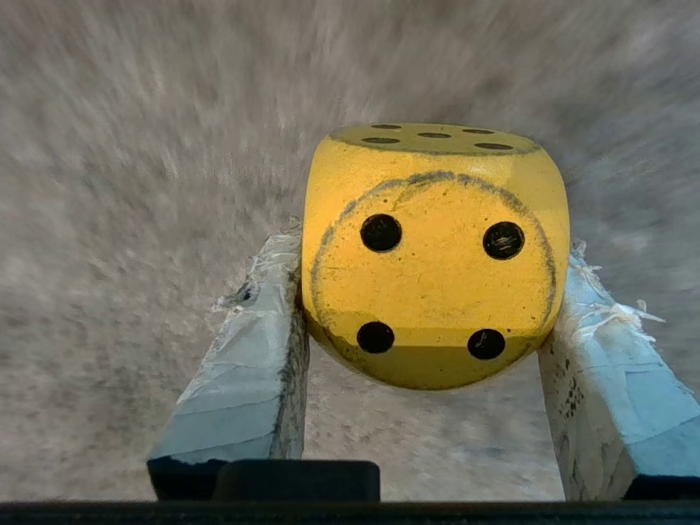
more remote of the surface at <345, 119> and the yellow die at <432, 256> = the surface at <345, 119>
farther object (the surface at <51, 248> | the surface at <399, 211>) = the surface at <51, 248>
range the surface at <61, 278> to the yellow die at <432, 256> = 5.3 in
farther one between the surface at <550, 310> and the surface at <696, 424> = the surface at <550, 310>
